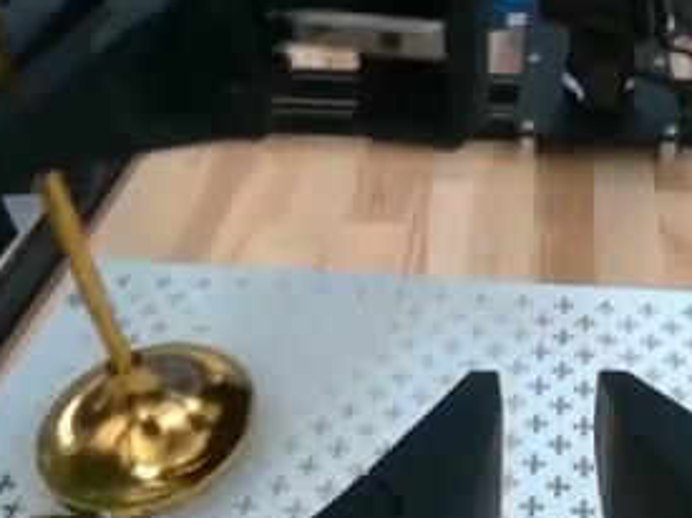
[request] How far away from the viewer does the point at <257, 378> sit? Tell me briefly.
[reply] The point at <257, 378> sits about 0.315 metres away.
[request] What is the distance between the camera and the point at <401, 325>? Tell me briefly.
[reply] Approximately 0.327 metres.
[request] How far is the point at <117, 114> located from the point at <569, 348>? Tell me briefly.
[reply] approx 0.183 metres
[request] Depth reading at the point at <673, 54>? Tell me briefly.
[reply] Around 0.697 metres.
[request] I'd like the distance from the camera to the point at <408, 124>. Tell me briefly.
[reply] 0.228 metres, roughly.
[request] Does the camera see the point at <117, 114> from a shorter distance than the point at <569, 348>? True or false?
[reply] true
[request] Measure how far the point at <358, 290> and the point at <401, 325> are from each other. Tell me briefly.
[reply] Best guess: 0.027 metres.
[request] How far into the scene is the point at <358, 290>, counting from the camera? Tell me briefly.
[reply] Roughly 0.344 metres.
